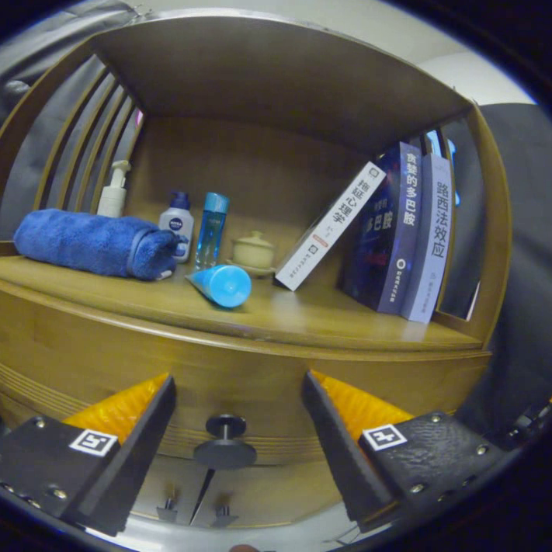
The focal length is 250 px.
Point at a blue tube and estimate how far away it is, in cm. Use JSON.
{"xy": [220, 286], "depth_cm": 17.1}
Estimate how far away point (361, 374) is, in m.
0.145
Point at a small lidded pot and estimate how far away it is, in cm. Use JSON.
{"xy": [253, 251], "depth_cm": 37.6}
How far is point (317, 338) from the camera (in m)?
0.152
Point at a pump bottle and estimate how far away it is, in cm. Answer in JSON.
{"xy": [114, 193], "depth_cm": 35.7}
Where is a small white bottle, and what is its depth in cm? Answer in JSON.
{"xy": [178, 222], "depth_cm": 39.6}
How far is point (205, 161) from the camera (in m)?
0.439
